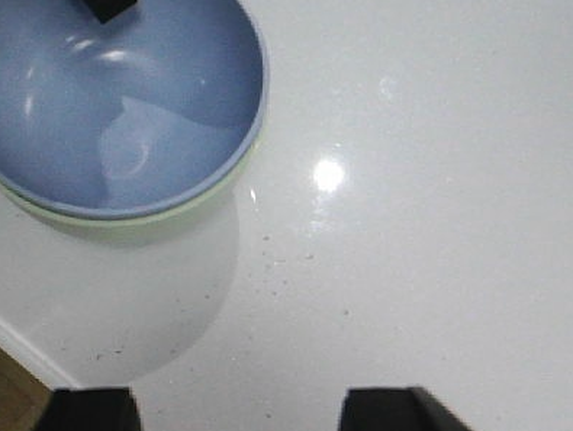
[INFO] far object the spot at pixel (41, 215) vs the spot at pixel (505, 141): the spot at pixel (505, 141)
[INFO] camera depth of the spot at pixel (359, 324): 13.1 inches
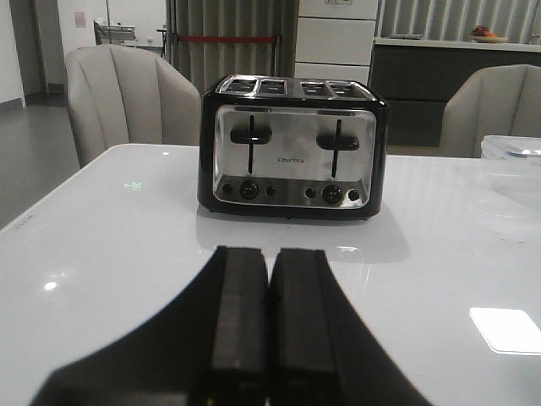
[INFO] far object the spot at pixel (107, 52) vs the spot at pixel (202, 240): the spot at pixel (107, 52)
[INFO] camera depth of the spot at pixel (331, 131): 21.7 inches
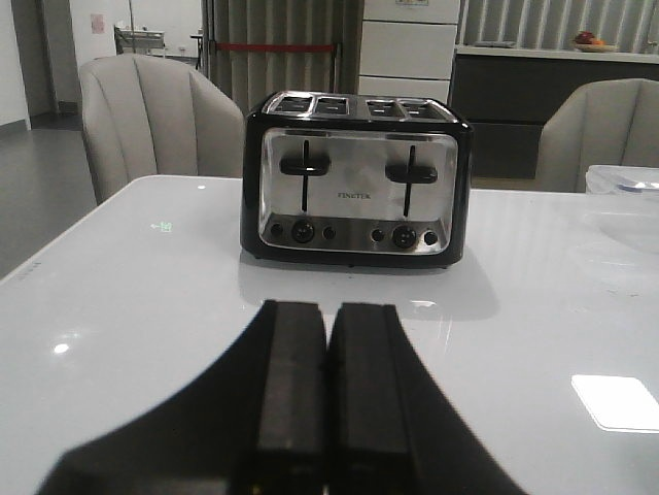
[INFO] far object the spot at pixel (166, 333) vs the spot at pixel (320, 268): the spot at pixel (320, 268)
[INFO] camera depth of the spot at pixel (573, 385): 16.3 inches
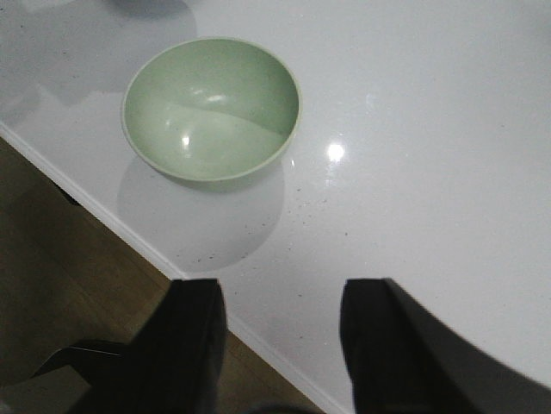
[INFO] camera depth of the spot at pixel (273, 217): 13.4 inches
